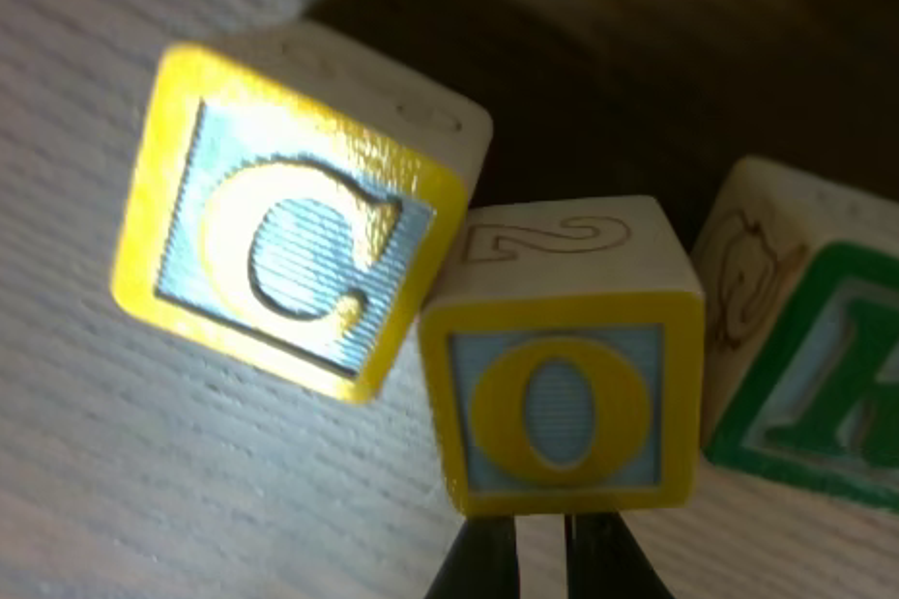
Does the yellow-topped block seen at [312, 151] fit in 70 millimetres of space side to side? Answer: yes
